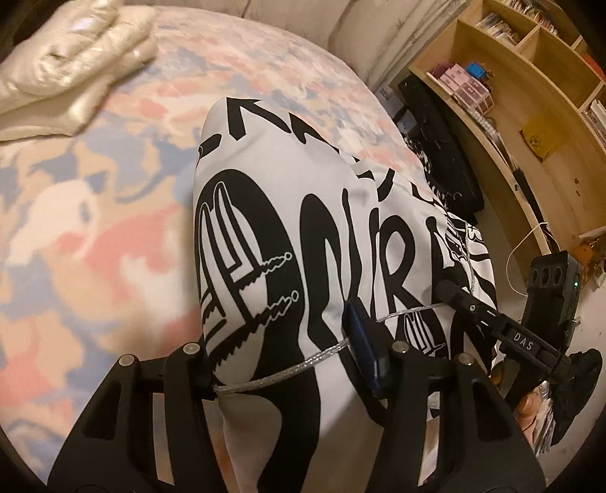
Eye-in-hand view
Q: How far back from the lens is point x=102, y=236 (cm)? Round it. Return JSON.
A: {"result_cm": 17}
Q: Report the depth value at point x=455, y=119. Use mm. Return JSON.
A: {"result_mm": 942}
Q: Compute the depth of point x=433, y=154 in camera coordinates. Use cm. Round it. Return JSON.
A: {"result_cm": 102}
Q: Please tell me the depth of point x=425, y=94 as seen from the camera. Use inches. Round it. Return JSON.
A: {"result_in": 40}
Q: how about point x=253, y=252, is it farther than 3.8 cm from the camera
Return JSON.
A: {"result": true}
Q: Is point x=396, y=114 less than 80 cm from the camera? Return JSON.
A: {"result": false}
